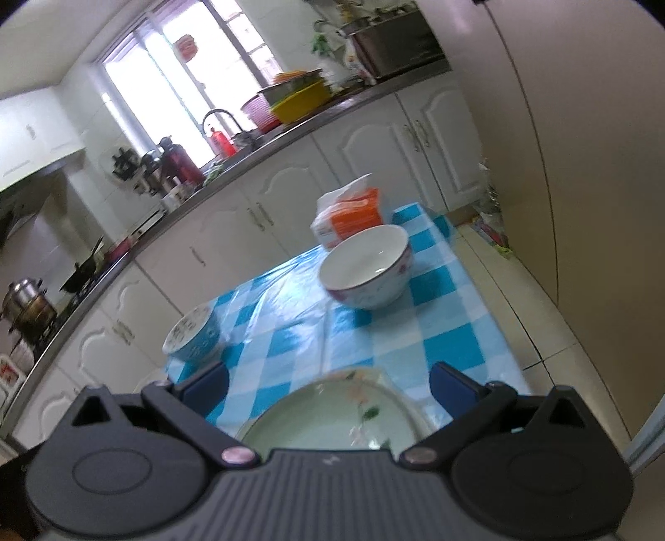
1. When you look at this photo, can you tell me which of the two, the green plate at [320, 425] or the spot at [378, 241], is positioned farther away from the camera that took it?
spot at [378, 241]
2. camera to the white bowl at [366, 266] distance pls
Measure in meters. Number only.
0.399
3. Of the two, the tissue pack at [349, 214] and the spot at [531, 279], which one is farther back?
spot at [531, 279]
